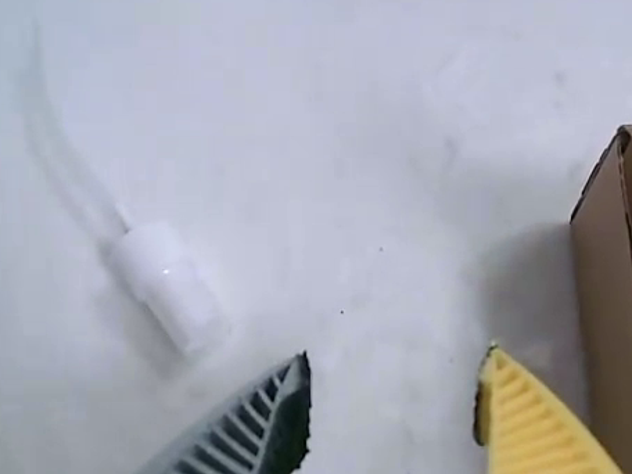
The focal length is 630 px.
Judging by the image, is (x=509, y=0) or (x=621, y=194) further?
(x=509, y=0)

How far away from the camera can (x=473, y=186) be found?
217 mm

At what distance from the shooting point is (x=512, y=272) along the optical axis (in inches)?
8.06

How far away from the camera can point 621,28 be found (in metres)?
0.24

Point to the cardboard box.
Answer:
[606,311]

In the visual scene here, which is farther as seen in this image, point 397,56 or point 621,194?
point 397,56

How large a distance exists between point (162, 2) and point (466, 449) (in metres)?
0.20

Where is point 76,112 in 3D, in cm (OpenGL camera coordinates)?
(-8.5, 4.4, -23.1)

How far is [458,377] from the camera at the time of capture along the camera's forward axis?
19.1 centimetres

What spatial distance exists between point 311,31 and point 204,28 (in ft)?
0.13

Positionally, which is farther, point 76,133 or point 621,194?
point 76,133

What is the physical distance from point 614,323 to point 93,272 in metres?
0.16

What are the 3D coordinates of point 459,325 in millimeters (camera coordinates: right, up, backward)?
(46, -28, -198)

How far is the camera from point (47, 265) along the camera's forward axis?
0.680ft

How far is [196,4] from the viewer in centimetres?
24.8

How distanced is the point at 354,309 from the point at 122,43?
0.13 metres

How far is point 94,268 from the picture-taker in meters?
0.21

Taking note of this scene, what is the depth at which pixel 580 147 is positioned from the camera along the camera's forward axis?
22.3 centimetres
